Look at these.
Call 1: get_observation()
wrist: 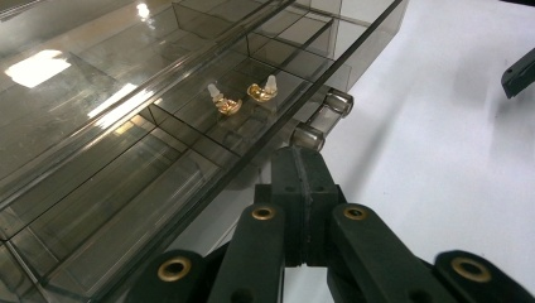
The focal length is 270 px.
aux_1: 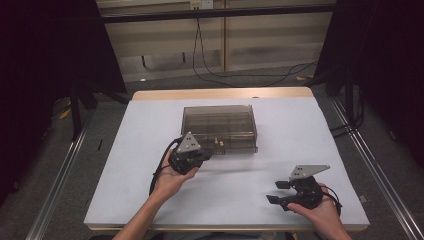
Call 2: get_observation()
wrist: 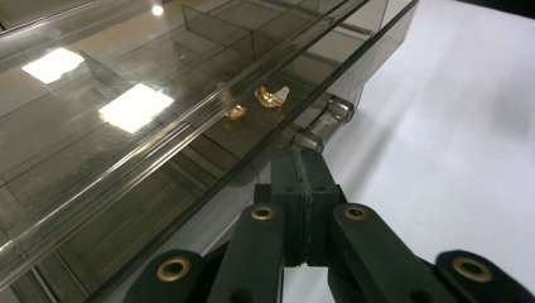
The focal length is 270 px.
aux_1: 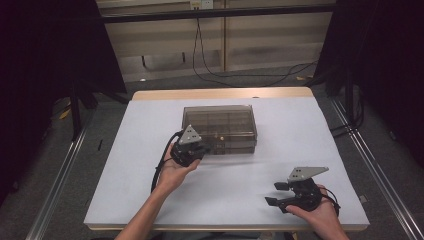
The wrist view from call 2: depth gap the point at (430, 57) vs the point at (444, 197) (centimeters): 10.4
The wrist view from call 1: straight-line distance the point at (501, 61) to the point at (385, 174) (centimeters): 20.3
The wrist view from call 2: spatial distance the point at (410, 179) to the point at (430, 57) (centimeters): 17.0
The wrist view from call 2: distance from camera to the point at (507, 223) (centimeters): 17.5
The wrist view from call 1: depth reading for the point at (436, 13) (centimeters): 34.1
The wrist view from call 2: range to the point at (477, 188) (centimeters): 19.2
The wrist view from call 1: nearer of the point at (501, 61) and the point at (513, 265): point at (513, 265)
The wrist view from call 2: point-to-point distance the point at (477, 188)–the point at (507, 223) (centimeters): 2.7
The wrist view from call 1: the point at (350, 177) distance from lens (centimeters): 19.6
